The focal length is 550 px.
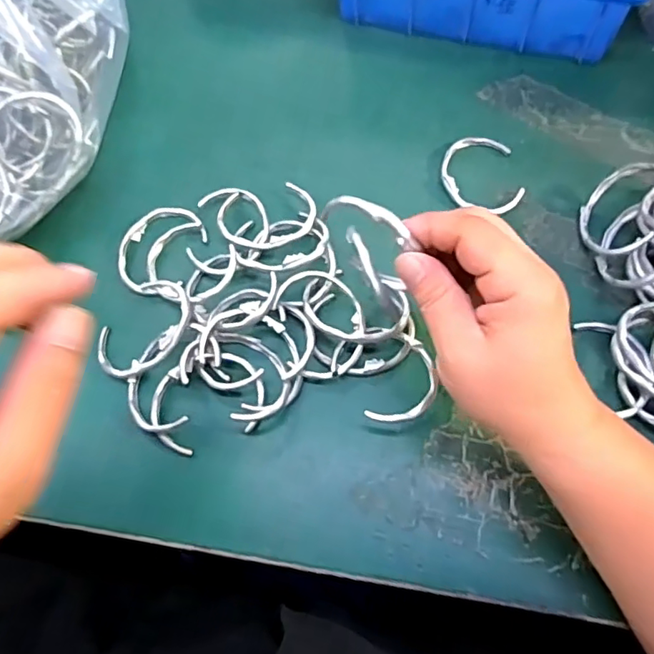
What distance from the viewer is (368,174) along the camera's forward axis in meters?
0.401

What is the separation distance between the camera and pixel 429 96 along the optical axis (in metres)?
0.417

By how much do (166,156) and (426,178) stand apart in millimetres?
198

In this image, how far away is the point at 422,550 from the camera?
306mm

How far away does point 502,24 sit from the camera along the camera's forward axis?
0.411 meters

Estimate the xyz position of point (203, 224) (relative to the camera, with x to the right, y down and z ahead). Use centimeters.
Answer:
(-8.8, -7.3, 38.1)

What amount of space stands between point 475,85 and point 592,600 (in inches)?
13.90

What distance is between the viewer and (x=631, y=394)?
1.058ft

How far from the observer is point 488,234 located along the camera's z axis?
0.236 metres

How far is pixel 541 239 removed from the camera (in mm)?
369

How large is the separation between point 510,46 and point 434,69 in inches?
2.58

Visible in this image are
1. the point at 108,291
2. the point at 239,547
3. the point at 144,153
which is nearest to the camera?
the point at 239,547

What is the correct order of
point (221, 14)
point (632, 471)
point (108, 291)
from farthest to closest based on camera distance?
point (221, 14) > point (108, 291) > point (632, 471)

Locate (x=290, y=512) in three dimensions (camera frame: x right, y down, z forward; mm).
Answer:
(-21, 102, 317)

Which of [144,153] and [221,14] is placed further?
[221,14]

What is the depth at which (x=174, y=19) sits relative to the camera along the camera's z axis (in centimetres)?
45.5

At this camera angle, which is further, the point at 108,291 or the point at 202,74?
the point at 202,74

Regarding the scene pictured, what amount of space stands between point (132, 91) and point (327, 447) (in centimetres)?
31.8

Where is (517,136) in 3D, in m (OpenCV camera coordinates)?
(0.143, -0.144, 0.399)

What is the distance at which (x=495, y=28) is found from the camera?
0.415 m

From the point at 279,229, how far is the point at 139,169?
121mm

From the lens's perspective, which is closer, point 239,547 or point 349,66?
point 239,547

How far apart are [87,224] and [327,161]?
18.2cm
